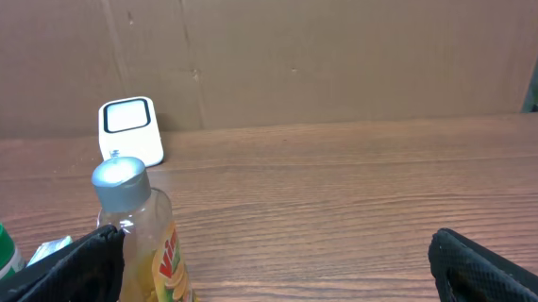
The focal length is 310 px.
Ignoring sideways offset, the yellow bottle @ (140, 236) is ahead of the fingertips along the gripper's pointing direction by 7cm.
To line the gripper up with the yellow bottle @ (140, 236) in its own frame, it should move 9cm to the left and 7cm down.
